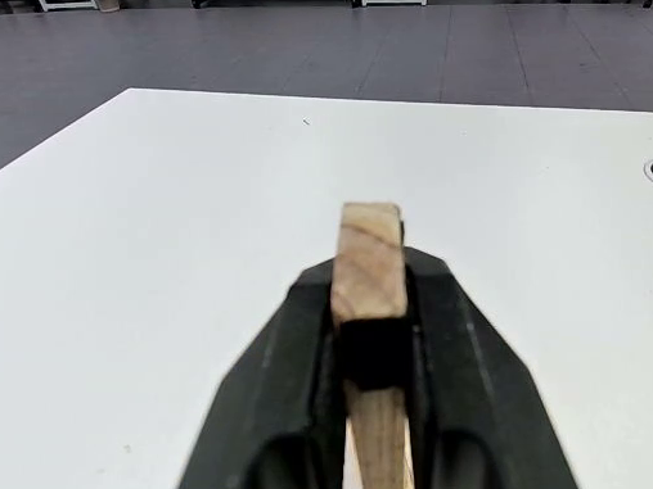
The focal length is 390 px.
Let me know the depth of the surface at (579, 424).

19 cm

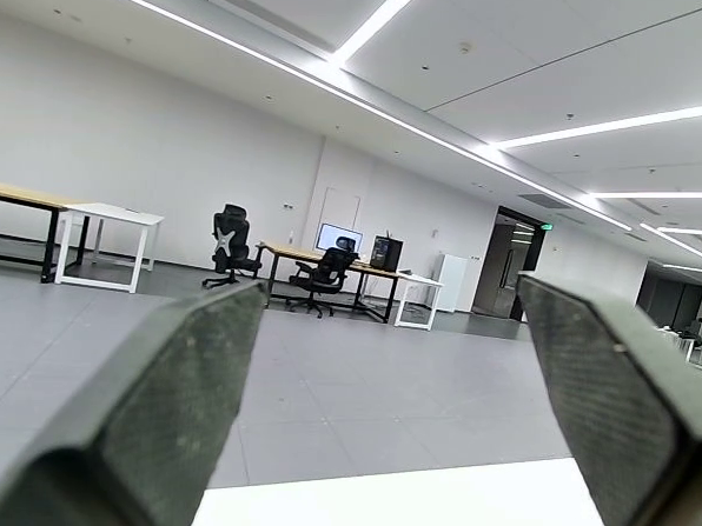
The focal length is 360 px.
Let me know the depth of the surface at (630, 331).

6 cm

